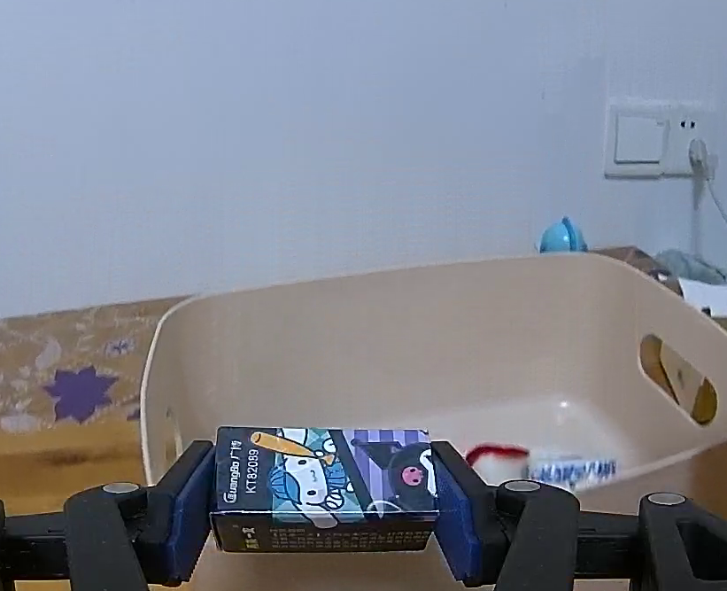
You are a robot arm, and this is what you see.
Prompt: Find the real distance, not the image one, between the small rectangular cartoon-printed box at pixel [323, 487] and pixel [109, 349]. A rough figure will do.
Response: Just about 18 inches.

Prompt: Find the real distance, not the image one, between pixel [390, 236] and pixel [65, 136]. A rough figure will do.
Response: Just about 13 inches.

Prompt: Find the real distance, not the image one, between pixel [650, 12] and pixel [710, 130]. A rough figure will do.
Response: Just about 7 inches.

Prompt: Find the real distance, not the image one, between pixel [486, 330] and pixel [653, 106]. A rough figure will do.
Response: Just about 17 inches.

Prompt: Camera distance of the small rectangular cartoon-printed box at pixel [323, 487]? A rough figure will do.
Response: About 5 inches.

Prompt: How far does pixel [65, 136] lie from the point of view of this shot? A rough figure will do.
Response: That's 22 inches.

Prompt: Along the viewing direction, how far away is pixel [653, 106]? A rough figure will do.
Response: 27 inches, roughly.

